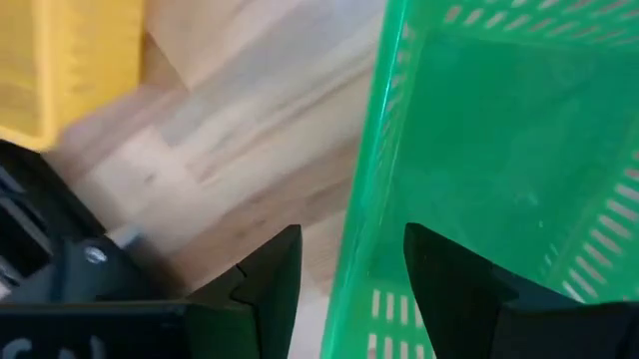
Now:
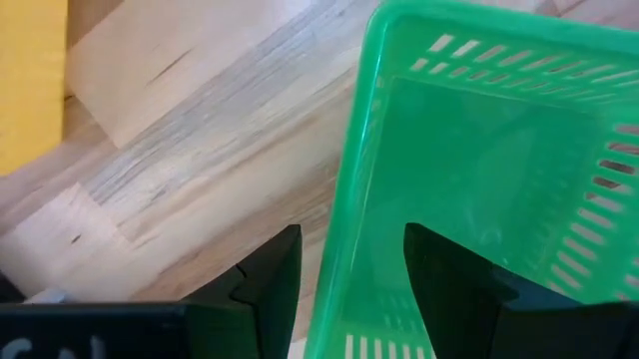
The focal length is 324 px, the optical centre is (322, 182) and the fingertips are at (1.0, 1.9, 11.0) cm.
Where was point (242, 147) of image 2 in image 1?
[308, 90]
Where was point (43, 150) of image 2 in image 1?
[121, 92]
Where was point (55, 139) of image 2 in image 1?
[132, 82]
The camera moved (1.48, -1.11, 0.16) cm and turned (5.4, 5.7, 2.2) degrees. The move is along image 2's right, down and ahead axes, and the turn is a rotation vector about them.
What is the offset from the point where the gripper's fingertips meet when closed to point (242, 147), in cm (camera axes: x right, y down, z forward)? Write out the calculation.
Same point in image 1: (308, 90)
Lens distortion: small
With the camera's turn undone = (308, 90) rotated by (-5.4, -5.7, -2.2) degrees = (273, 123)
Parallax in x = 273 − 242 = 31 px
Pixels from centre = 273 − 322 = -49 px
Depth = (focal length × move right − pixels from centre × move ahead) ÷ parallax = (324 × 1.48 − (-49) × 0.16) ÷ 31 = (479.52 − (-7.84)) ÷ 31 = 487.36 ÷ 31 = 15.7 cm
Right of the camera = (x − centre x) × depth ÷ focal length = (242 − 322) × 15.7 ÷ 324 = -3.9 cm
Down from the camera = (y − centre y) × depth ÷ focal length = (147 − 182) × 15.7 ÷ 324 = -1.7 cm
Offset = (right, down, depth) − fingertips = (-3.9, -1.7, 15.7) − (1.0, 1.9, 11.0) = (-4.9, -3.6, 4.7) cm
Between the fingers? no
